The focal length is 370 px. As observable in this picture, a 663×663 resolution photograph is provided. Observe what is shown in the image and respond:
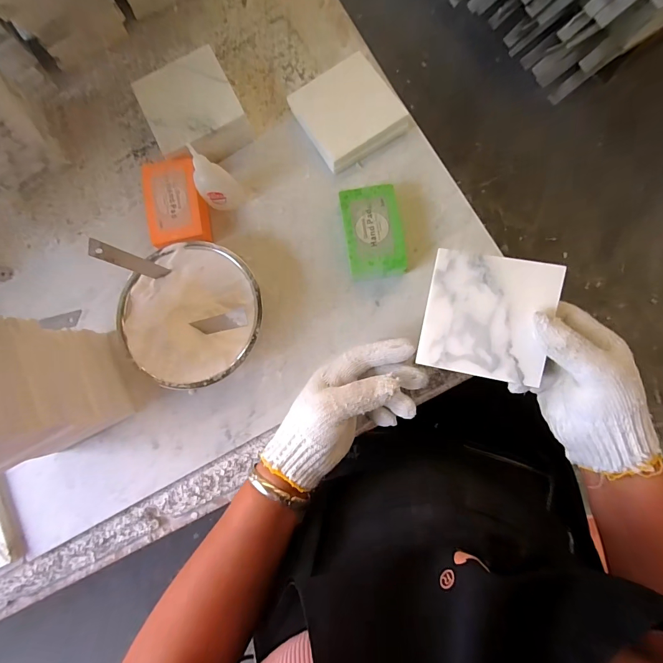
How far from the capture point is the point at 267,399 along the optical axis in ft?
1.30

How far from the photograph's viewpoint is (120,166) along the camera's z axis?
46.1cm

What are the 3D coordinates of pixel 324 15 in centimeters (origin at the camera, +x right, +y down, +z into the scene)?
(-0.9, -40.6, 47.1)

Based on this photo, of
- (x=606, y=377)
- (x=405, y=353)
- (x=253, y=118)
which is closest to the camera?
(x=606, y=377)

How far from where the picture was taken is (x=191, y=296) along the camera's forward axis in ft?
1.28

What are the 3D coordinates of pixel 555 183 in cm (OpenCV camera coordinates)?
(74.1, -49.0, 121.2)

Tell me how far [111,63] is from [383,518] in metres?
0.64

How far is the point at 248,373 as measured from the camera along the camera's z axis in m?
0.40

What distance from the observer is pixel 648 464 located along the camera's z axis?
0.27m

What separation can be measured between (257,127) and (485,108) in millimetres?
1134

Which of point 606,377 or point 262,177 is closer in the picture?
point 606,377

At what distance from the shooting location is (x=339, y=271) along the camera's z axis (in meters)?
0.41

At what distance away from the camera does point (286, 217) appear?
423 mm

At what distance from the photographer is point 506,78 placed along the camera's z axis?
3.970 feet

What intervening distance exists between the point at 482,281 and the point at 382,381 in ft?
0.38

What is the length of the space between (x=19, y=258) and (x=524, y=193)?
135.5cm

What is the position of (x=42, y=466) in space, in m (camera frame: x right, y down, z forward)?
(-0.320, 0.150, 0.406)

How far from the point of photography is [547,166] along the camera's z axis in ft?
3.96

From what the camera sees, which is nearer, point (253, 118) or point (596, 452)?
point (596, 452)

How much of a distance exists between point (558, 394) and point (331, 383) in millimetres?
192

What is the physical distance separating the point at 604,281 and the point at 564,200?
0.30 meters

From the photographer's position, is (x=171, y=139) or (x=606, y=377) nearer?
(x=606, y=377)

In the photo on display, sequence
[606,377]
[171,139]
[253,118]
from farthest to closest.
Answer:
1. [253,118]
2. [171,139]
3. [606,377]
